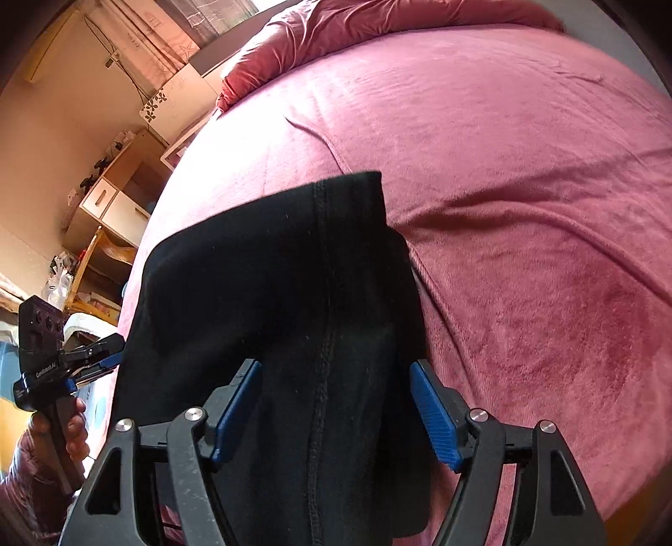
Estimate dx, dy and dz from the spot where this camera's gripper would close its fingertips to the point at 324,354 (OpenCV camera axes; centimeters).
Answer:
(-0.5, -0.3, 1.1)

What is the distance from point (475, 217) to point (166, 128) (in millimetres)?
2115

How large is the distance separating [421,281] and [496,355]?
0.067 meters

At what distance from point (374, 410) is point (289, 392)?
50mm

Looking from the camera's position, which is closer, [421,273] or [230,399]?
[230,399]

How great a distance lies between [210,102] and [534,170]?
6.291 feet

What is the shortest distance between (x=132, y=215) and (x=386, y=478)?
180.1 centimetres

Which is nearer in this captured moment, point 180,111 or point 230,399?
point 230,399

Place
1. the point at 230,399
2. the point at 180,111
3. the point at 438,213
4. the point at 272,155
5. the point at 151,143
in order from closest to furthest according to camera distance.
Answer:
the point at 230,399 → the point at 438,213 → the point at 272,155 → the point at 180,111 → the point at 151,143

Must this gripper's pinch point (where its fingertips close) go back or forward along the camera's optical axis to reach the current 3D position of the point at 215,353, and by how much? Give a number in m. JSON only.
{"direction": "forward", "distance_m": 0.033}

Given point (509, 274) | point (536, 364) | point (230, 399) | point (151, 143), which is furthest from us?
point (151, 143)

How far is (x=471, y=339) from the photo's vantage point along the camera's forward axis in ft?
0.436

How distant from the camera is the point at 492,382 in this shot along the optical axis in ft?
0.388

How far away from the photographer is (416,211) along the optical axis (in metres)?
0.178

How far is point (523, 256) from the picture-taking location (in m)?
0.133

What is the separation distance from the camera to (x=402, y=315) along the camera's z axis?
139mm

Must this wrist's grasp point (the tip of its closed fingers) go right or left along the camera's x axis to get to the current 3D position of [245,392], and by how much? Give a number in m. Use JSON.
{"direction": "left", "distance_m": 0.037}

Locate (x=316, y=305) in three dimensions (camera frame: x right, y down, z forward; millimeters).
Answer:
(-9, 7, 151)

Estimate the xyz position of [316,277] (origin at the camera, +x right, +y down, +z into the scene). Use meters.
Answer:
(-0.009, -0.009, 0.150)

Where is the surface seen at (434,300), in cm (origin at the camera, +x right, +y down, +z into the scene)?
(6.3, 0.4, 15.1)

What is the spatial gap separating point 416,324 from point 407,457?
0.243 feet

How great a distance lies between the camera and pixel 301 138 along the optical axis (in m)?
0.308

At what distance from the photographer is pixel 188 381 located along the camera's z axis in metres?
0.163

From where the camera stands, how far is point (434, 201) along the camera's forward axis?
0.174 metres

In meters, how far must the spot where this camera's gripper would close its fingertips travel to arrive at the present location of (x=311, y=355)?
0.019

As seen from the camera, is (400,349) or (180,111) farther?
(180,111)

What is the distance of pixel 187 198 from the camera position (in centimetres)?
42.9
